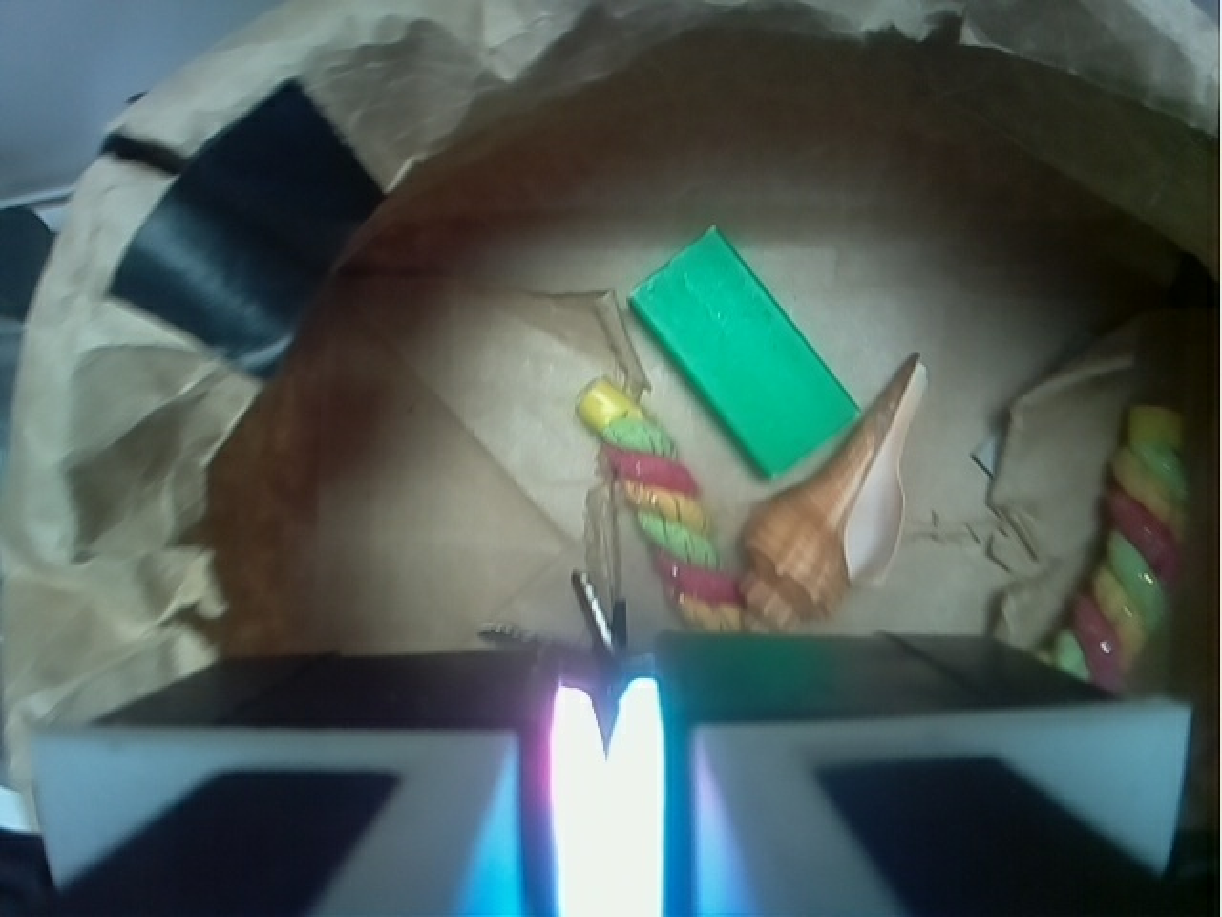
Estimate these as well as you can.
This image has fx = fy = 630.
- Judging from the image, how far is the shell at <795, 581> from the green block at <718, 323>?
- Just about 0.068 m.
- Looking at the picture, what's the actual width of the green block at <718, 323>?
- I'd estimate 0.030 m.
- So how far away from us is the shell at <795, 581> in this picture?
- Close to 0.157 m.
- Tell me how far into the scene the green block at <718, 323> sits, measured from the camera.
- Looks like 0.163 m.
